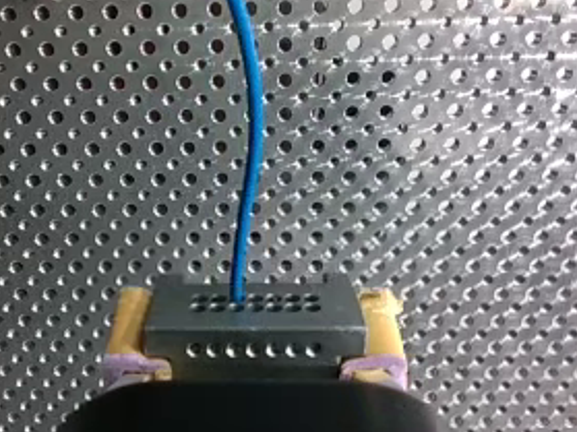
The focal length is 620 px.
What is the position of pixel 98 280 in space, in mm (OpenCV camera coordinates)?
(-128, 43, 411)

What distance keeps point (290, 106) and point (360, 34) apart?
0.187 feet

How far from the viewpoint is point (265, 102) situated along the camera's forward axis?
0.37 meters

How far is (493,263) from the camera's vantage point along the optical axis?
1.345ft

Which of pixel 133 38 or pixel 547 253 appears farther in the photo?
pixel 547 253

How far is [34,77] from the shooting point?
0.37m

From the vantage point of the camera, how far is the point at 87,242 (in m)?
0.40

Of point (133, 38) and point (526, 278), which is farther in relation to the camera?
point (526, 278)

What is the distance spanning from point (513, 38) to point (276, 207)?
16.8 cm

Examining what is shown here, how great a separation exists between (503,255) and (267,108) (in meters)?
0.18

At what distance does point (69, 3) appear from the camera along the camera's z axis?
0.35 m

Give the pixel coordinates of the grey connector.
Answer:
(253, 315)

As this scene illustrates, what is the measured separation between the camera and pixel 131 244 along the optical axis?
0.40m

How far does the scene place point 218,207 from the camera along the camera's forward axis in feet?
1.30

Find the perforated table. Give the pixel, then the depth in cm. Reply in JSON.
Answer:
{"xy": [532, 164], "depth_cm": 38.9}

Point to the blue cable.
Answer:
(255, 143)

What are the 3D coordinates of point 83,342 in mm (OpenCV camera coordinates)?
(-143, 88, 428)

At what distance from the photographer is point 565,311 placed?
1.383 ft

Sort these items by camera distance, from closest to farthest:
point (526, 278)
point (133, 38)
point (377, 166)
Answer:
point (133, 38) → point (377, 166) → point (526, 278)
